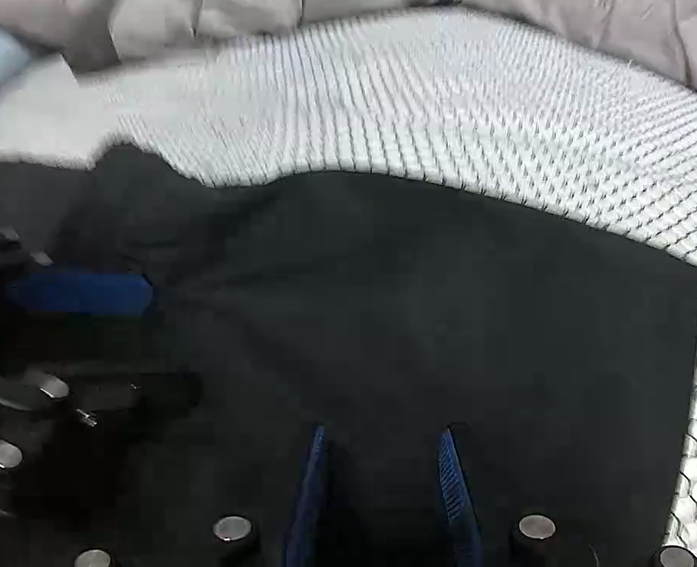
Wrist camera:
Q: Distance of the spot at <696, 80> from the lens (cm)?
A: 28.2 centimetres
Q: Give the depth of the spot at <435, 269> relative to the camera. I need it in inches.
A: 6.7 inches
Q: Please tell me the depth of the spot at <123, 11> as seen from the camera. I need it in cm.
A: 36.5 centimetres
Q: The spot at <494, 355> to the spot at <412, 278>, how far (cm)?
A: 4.1 centimetres
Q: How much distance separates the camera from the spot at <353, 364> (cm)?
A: 15.5 centimetres
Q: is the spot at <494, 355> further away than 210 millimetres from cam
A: No
